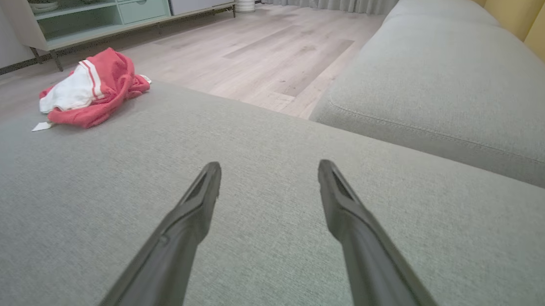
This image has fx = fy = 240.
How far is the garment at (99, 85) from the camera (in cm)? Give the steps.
Physical span: about 15.2 cm
Endpoints: (50, 121), (132, 62)
Apparent span = sqrt((132 - 50)^2 + (121 - 62)^2) = 101 px
Distance = focal length * physical span / apparent span = 240 * 15.2 / 101 = 36.1 cm
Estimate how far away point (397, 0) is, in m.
2.833
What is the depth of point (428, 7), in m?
1.293
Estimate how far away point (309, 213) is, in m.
0.222
